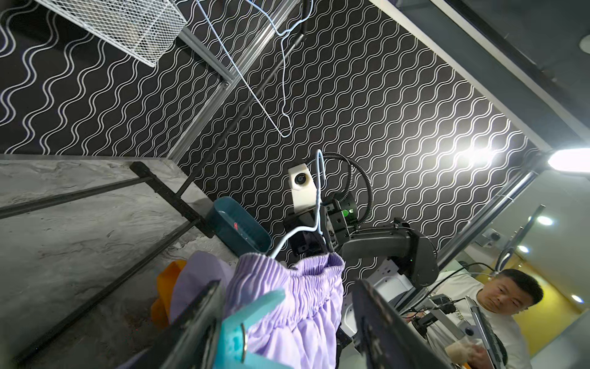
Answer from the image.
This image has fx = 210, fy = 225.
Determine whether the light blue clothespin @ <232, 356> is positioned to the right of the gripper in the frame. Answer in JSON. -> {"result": false}
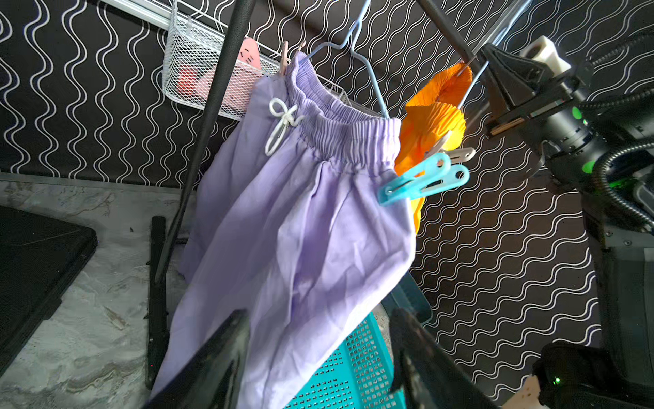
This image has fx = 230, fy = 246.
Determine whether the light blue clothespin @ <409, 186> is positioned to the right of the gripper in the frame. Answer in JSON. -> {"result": true}
